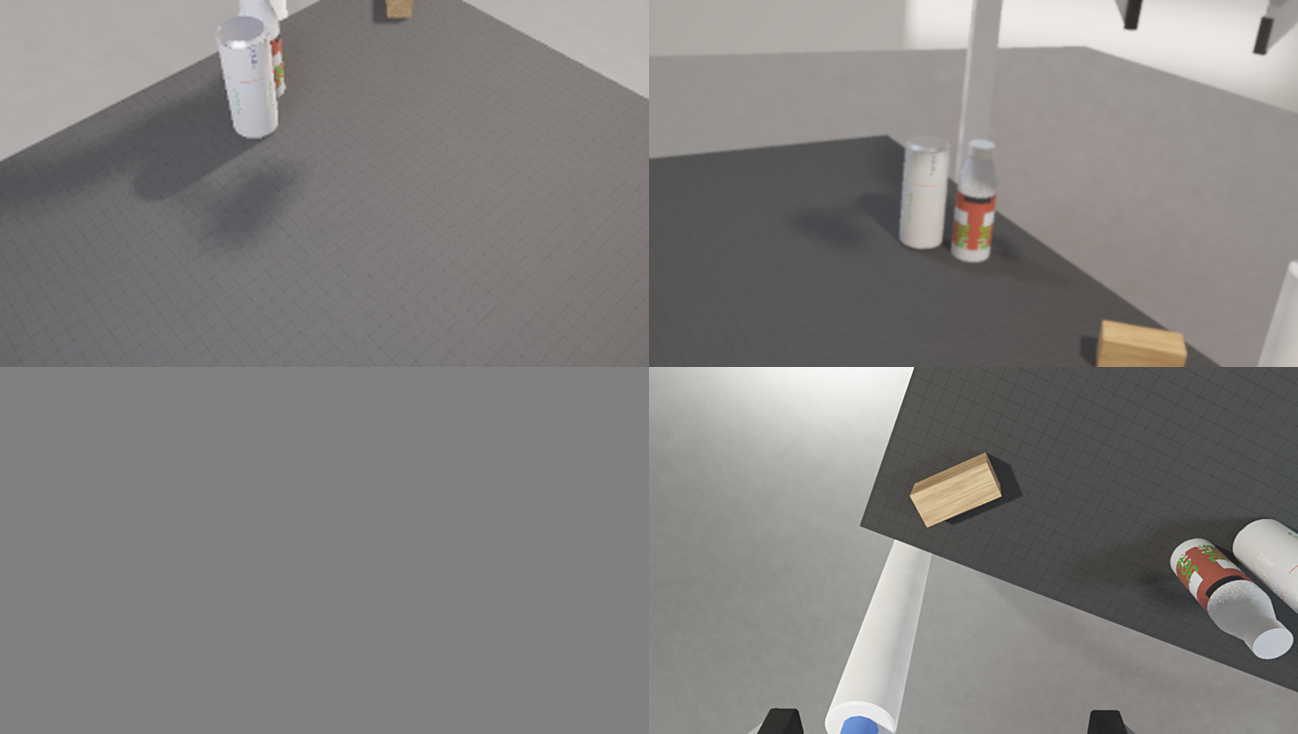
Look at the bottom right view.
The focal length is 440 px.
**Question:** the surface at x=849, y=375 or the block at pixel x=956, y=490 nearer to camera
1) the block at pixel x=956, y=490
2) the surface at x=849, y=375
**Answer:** 1

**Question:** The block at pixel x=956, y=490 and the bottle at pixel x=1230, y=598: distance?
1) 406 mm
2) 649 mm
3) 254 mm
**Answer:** 3

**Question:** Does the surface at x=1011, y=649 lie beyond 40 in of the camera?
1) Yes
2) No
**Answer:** 1

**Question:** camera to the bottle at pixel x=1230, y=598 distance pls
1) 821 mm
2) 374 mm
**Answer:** 2

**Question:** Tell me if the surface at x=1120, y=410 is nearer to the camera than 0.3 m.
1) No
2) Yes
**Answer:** 1

